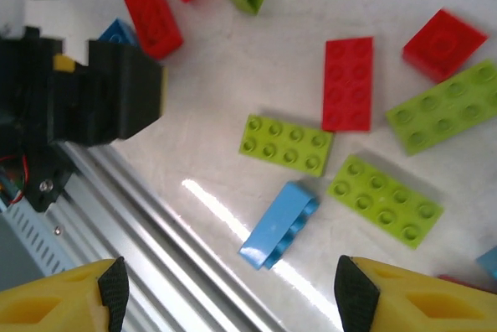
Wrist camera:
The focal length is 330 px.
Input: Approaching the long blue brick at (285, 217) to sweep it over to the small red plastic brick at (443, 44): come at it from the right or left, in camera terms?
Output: left
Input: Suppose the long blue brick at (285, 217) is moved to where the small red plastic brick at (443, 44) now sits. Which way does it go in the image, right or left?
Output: right
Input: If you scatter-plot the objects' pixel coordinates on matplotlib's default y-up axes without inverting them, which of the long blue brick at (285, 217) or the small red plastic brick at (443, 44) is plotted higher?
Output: the long blue brick
